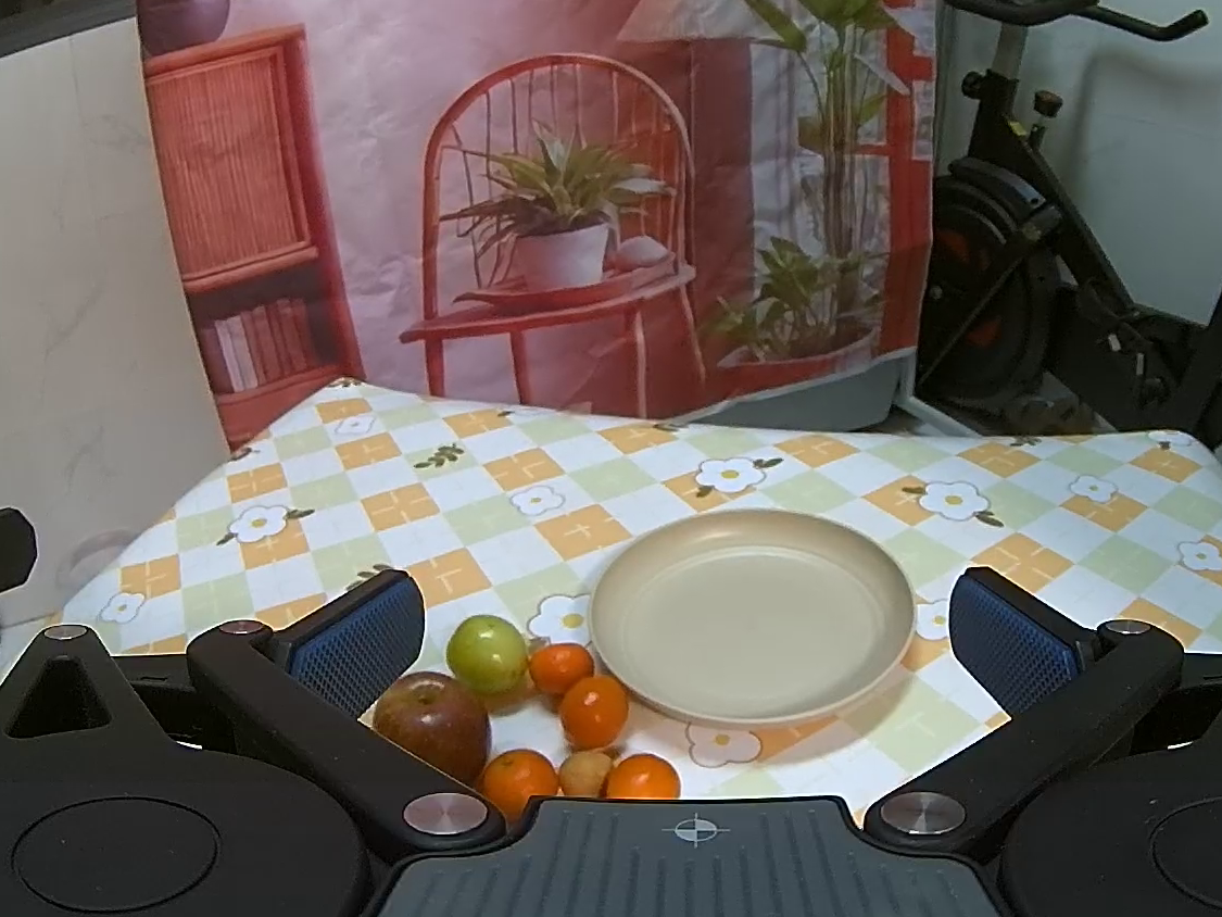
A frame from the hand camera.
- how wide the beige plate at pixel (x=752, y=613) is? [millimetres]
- 195 mm.
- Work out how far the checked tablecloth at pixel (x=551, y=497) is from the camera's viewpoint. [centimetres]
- 63.5 cm.
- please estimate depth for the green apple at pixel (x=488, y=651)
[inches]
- 16.7 in.
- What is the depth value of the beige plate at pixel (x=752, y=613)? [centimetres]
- 49.5 cm.
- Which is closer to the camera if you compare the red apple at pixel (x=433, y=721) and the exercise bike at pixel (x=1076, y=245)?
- The red apple.
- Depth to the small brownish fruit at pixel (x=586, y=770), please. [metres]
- 0.363 m.
